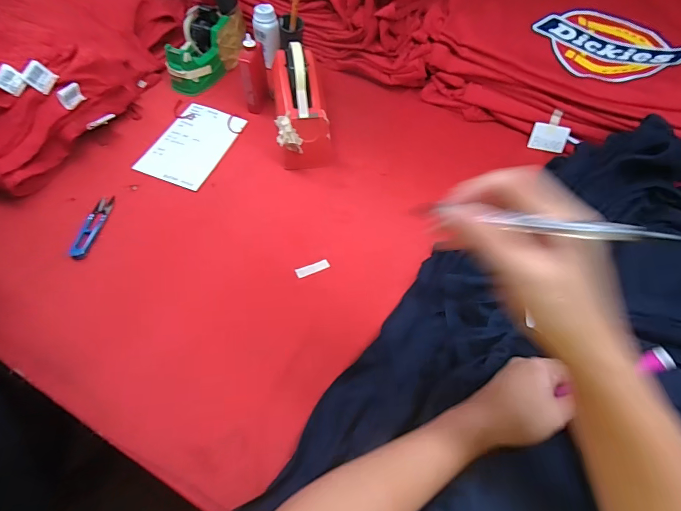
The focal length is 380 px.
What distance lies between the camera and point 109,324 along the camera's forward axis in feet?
1.52

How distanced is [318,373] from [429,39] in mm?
551

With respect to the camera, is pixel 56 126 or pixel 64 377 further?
pixel 56 126

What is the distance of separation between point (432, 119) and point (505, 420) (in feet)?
1.76

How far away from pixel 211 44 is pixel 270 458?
66.2 centimetres

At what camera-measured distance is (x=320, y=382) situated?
43.9cm

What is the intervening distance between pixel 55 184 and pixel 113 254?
147 mm

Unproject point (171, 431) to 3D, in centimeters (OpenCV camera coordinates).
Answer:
(-17.8, 18.4, 40.6)

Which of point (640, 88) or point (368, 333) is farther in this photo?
point (640, 88)

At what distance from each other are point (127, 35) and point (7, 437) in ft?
3.20

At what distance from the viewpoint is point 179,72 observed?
631 millimetres

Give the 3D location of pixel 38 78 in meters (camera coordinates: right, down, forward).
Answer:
(-0.417, -0.244, 0.519)

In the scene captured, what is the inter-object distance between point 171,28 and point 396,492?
0.83 m

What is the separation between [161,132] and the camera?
24.20 inches

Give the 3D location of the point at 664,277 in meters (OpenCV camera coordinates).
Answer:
(0.389, 0.026, 0.456)

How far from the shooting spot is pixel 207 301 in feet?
1.63

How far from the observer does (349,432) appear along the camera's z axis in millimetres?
397

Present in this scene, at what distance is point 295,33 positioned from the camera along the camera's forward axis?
58.7 centimetres

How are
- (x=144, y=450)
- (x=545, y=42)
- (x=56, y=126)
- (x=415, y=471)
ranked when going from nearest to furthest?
1. (x=415, y=471)
2. (x=144, y=450)
3. (x=56, y=126)
4. (x=545, y=42)

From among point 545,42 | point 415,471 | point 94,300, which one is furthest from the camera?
point 545,42

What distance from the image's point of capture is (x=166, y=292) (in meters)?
0.50

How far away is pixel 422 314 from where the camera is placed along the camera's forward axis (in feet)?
1.50

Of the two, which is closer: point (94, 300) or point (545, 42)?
point (94, 300)
